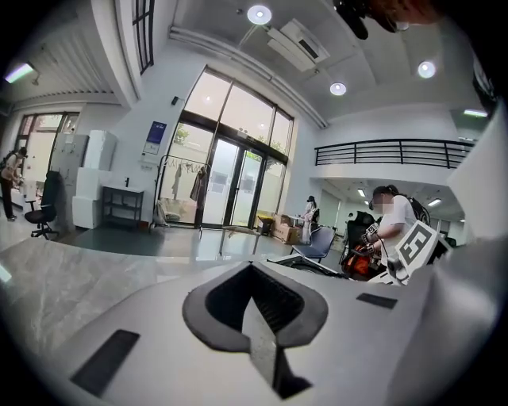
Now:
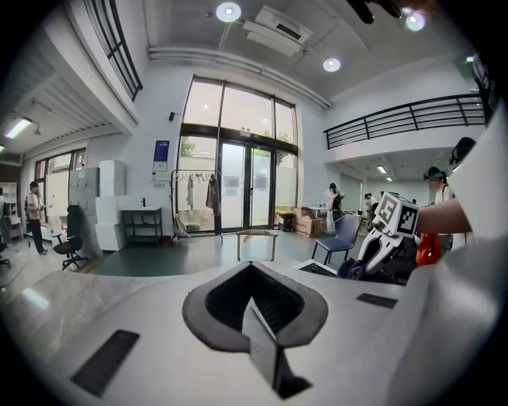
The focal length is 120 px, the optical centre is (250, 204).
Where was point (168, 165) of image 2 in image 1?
[160, 148]
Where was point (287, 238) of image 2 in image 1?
[264, 241]
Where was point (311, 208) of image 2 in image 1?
[290, 217]
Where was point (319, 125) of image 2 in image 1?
[312, 142]
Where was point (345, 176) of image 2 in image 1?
[326, 193]
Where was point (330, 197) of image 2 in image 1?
[310, 209]
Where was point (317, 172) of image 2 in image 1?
[301, 184]
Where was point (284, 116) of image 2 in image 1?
[281, 126]
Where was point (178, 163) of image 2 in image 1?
[170, 149]
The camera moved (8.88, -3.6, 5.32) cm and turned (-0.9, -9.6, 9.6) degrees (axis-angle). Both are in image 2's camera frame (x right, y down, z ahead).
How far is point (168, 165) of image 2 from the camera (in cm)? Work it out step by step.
Same point in image 1: (160, 148)
Lens distortion: too large to triangulate
Depth ~ 205.0 cm
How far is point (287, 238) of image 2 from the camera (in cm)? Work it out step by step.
Same point in image 1: (264, 241)
Lens distortion: small
With the camera's turn undone = (264, 241) rotated by (0.9, 9.6, -9.6) degrees = (291, 236)
Parallax in x = 291 - 287 = 4 px, too small to triangulate
Depth ~ 269.7 cm
